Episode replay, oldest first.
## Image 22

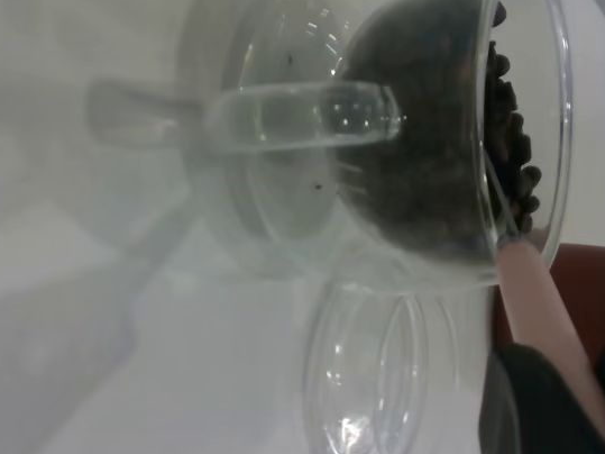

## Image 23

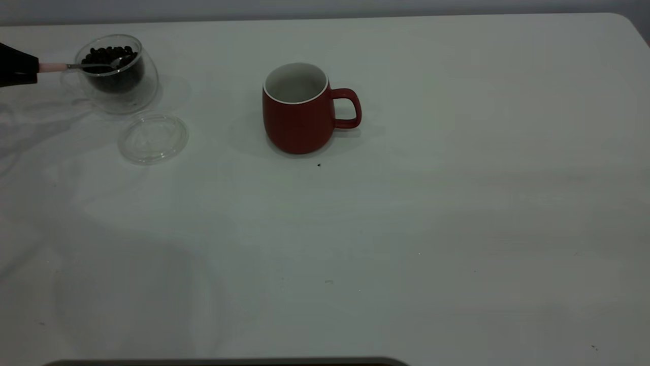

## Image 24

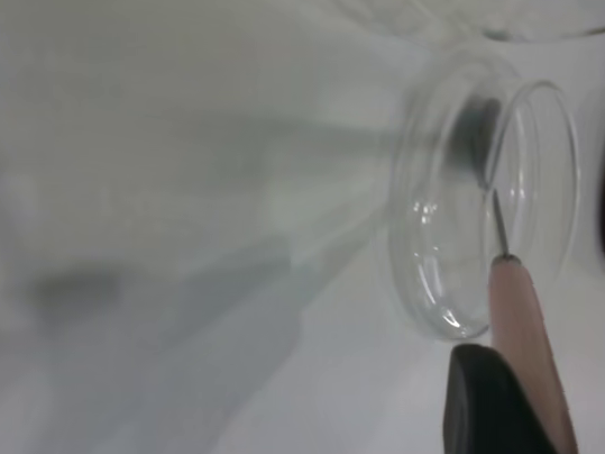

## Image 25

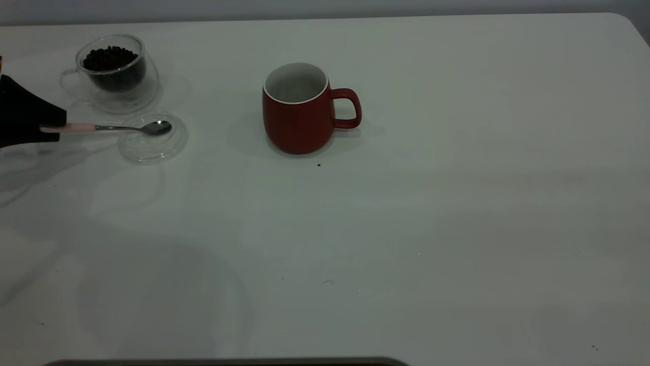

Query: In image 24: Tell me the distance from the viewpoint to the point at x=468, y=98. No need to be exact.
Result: Roughly 228 mm.
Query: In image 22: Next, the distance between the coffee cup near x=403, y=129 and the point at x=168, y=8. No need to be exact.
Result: About 73 mm, straight-line.
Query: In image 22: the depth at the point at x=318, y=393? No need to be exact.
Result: The point at x=318, y=393 sits about 254 mm away.
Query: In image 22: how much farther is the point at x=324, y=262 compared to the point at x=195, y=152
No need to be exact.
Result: It's 58 mm farther away.
